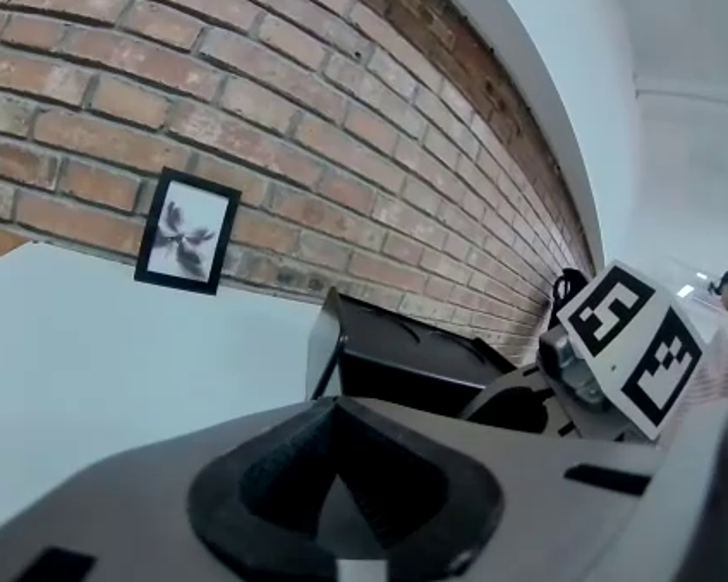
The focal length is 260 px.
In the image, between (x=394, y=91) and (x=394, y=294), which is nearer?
(x=394, y=91)

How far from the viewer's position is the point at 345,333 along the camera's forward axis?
0.206 metres

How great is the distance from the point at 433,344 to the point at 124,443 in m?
0.299

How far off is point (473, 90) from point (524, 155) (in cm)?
32.2

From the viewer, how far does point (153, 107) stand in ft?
0.706

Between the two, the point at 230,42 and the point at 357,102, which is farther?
the point at 357,102

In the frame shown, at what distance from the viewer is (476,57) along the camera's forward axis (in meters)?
0.453

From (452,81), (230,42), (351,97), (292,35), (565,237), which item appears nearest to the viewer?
(230,42)

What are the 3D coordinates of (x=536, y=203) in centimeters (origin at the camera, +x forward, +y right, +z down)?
(83.7, 63.4, -30.1)

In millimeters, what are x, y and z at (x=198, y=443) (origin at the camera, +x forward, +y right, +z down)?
(64, -48, 48)

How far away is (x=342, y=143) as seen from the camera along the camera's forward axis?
382mm

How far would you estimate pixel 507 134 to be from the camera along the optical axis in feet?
1.994

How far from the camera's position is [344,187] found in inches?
16.39

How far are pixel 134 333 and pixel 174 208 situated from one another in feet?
0.557

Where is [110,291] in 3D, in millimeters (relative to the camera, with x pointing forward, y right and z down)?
(211, -281, 7)

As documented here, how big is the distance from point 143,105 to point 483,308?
989mm

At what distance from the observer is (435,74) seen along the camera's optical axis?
1.373 ft

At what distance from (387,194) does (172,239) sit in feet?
1.215

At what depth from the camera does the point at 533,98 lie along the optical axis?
0.531m

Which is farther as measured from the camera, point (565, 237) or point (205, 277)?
point (565, 237)

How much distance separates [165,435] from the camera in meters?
0.134

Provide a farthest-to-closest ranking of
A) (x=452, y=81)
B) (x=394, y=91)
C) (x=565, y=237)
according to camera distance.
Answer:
(x=565, y=237) → (x=452, y=81) → (x=394, y=91)

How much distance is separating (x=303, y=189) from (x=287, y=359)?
0.256 metres
